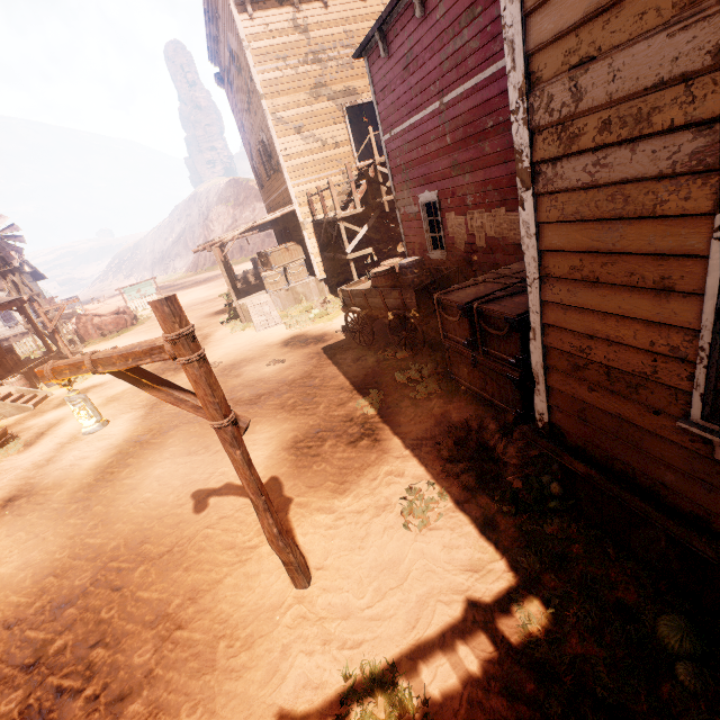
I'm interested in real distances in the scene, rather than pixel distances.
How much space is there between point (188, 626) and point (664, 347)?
5.16 metres

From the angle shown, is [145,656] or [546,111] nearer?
[546,111]

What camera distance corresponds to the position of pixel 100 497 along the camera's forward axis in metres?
6.76

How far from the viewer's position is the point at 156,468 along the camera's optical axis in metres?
7.16

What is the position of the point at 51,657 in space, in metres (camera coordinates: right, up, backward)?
(-3.50, -3.38, -4.09)

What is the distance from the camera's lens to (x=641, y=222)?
2.14 m

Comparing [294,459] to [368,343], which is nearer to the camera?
[294,459]

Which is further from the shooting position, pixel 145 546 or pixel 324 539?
pixel 145 546

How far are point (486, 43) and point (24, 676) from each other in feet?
35.3

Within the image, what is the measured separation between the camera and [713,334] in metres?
1.99

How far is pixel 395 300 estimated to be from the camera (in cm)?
841

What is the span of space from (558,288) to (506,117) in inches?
198

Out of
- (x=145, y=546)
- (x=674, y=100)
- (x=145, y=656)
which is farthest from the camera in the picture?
(x=145, y=546)

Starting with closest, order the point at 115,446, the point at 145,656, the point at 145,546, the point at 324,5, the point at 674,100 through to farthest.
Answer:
the point at 674,100
the point at 145,656
the point at 145,546
the point at 115,446
the point at 324,5

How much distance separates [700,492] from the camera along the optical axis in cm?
242

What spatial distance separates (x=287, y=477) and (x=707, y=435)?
5.12m

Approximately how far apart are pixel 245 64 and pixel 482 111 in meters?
12.2

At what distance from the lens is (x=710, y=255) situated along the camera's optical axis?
185 centimetres

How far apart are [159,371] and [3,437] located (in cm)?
441

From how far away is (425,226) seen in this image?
1002 cm

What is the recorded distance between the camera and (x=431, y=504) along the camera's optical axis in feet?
15.0

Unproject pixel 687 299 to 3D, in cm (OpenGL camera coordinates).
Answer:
(188, 35, -207)

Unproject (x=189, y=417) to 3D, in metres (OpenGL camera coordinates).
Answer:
(-4.22, -1.44, -8.92)
